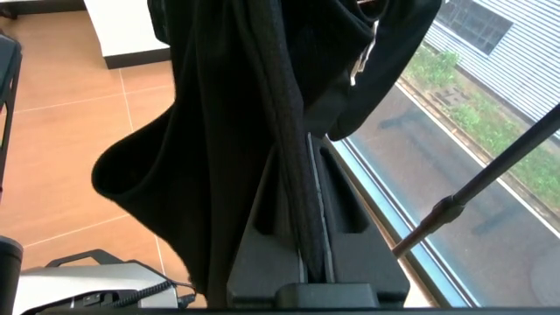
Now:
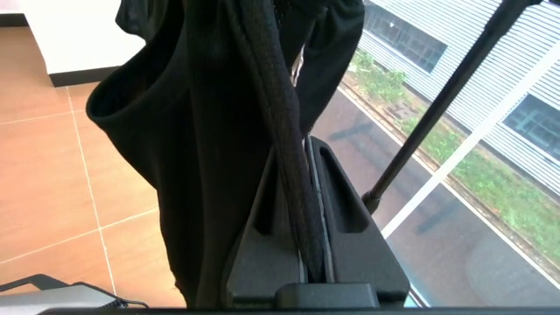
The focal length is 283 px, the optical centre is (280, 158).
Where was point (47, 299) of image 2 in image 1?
[106, 272]
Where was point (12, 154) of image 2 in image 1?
[71, 133]
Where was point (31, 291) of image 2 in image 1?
[91, 265]
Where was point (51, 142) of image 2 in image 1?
[103, 123]
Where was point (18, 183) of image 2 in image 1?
[77, 161]
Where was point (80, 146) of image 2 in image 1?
[130, 127]
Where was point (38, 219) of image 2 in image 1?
[95, 195]
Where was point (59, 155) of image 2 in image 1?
[110, 135]
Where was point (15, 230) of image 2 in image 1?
[75, 205]
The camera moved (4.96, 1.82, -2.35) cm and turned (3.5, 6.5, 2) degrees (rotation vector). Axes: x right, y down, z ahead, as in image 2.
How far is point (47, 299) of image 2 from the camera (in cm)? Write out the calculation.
Match in image 1: (106, 272)
Lens distortion: too large to triangulate
Depth ≈ 77.9 cm
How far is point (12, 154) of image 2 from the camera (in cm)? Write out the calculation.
Match in image 1: (71, 133)
Lens distortion: too large to triangulate
Depth ≈ 132.7 cm
